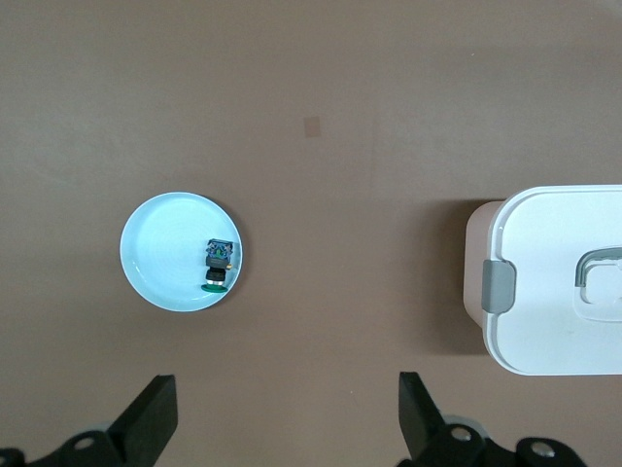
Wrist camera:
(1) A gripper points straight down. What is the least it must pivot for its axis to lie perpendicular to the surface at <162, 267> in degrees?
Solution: 2°
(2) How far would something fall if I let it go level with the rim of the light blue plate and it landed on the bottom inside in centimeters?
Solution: 1.5 cm
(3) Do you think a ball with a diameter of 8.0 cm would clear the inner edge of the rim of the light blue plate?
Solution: Yes
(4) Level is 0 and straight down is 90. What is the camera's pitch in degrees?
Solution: 83°
